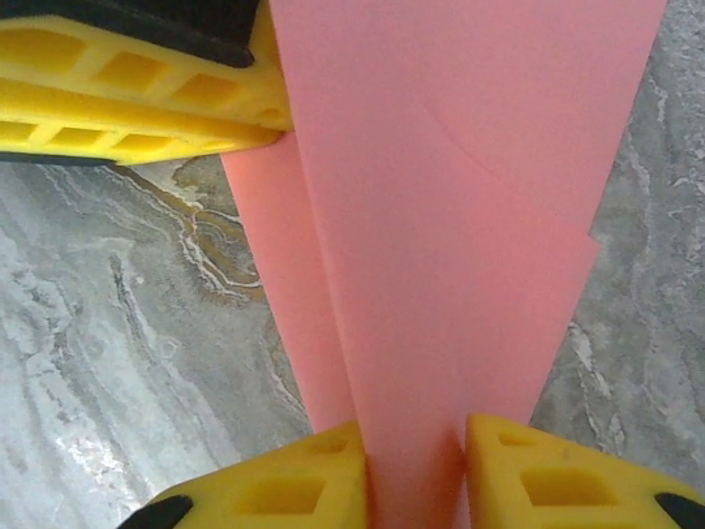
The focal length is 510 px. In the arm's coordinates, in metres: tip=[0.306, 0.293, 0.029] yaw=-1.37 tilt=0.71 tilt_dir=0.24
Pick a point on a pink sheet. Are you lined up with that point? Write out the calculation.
Pink sheet: at (464, 72)
Going straight down, the gripper lands at: (425, 439)
Error right in the picture: about 0.011 m
Error up in the picture: about 0.085 m
Picture right, in the arm's axes = (cos(yaw), sin(yaw)) = (cos(-1.37), sin(-1.37)) = (0.199, -0.980)
Picture up, in the arm's axes = (-sin(yaw), cos(yaw)) = (0.980, 0.199)
Move = error right * picture right + error up * picture up = 0.011 * (0.199, -0.980) + 0.085 * (0.980, 0.199) = (0.085, 0.006) m
New position = tip + move = (0.306, 0.293) + (0.085, 0.006) = (0.391, 0.299) m
Length of the move = sqrt(0.085^2 + 0.006^2) = 0.085 m
Lined up (within 0.02 m)? 0.085 >= 0.02, so no
